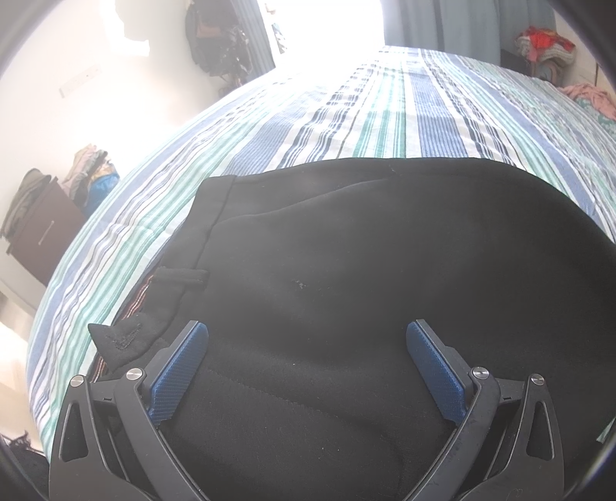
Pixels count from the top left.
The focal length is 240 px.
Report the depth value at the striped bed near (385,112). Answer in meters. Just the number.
0.258
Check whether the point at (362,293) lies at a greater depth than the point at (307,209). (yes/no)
no
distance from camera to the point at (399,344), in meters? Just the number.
0.100
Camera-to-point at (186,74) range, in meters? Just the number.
1.429
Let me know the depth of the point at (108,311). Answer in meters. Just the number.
0.146
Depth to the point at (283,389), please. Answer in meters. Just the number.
0.092
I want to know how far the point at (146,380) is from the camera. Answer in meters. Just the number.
0.060
